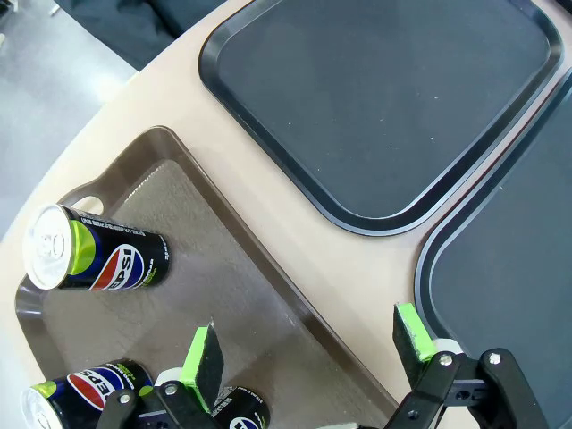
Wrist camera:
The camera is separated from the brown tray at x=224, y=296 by 249 millimetres.
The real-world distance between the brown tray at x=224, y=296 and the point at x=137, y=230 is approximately 86 millimetres.
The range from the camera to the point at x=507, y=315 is 215 millimetres.
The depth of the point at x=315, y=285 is 243 millimetres.
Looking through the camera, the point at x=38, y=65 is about 1190 millimetres away.
